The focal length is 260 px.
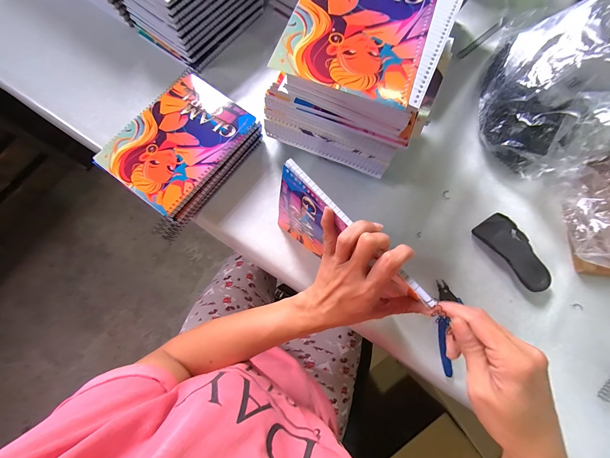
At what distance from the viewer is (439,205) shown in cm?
41.4

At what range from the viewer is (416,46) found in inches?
10.80

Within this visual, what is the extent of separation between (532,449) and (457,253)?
25.2 cm

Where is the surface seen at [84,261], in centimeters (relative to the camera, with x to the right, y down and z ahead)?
(-100.1, 14.7, 116.6)

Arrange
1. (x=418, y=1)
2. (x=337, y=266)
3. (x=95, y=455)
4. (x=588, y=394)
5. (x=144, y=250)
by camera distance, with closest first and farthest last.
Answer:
(x=95, y=455) → (x=337, y=266) → (x=418, y=1) → (x=588, y=394) → (x=144, y=250)

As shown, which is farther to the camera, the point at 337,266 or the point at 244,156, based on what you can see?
the point at 244,156

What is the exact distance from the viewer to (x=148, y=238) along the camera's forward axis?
112.2 cm

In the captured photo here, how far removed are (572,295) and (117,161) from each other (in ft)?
2.24

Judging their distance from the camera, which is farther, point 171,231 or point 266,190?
point 266,190

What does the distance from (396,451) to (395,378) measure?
32.0 cm

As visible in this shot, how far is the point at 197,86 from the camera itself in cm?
40.3

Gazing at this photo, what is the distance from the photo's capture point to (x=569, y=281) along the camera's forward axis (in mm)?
378

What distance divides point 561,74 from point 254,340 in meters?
0.49

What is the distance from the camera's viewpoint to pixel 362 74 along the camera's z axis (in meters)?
0.26

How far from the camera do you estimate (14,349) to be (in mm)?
1035

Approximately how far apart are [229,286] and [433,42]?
1.651 feet

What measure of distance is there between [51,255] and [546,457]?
1605 millimetres

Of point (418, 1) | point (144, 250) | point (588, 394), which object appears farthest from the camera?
point (144, 250)

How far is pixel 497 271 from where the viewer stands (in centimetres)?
38.8

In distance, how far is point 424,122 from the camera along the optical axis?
1.069 feet

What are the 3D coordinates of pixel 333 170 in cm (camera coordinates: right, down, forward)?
(4.8, -9.6, 42.3)

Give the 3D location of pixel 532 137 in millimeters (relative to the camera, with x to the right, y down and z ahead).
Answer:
(329, -132, 373)

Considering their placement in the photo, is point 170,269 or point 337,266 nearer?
point 337,266
